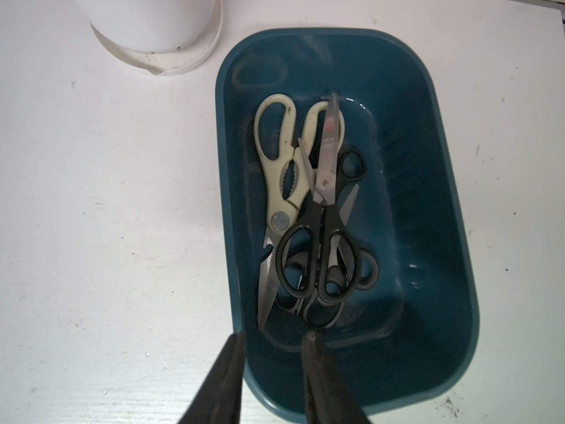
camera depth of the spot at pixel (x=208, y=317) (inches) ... 7.7
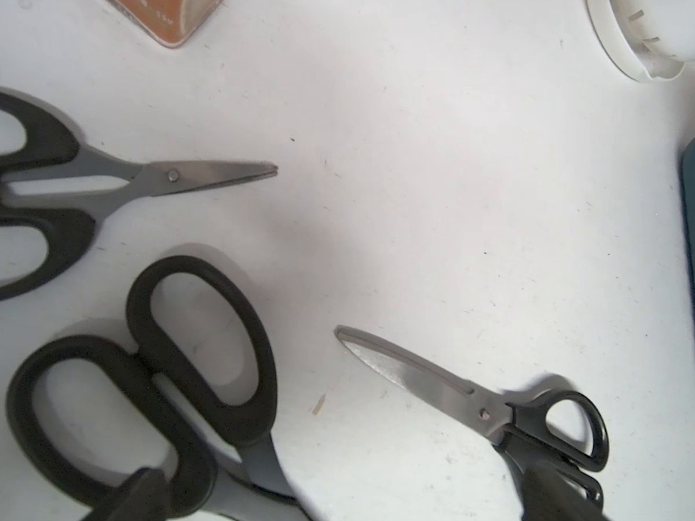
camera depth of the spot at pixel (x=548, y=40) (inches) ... 10.4
